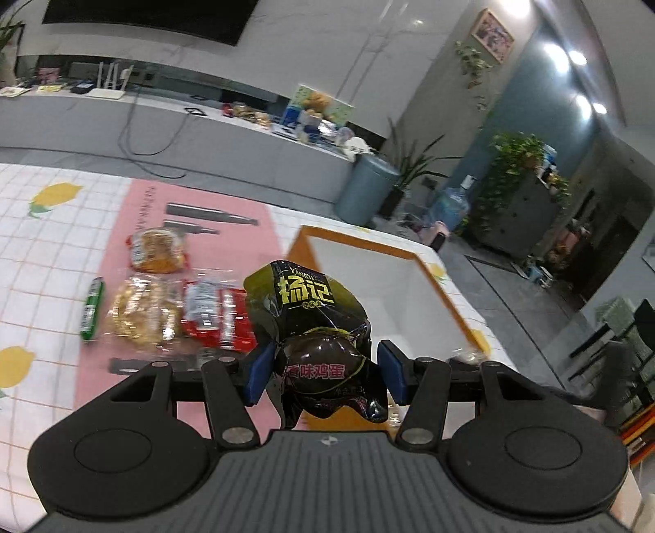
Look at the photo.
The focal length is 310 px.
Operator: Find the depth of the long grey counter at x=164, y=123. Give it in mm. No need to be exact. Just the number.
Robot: 1165
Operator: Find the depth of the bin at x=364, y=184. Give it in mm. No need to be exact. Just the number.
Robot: 1606
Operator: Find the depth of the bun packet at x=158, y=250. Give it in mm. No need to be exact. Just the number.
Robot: 341
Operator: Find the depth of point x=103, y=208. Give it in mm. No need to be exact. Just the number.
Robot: 381
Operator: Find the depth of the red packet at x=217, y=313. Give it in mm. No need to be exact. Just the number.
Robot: 284
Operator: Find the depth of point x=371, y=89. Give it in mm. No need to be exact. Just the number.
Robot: 1634
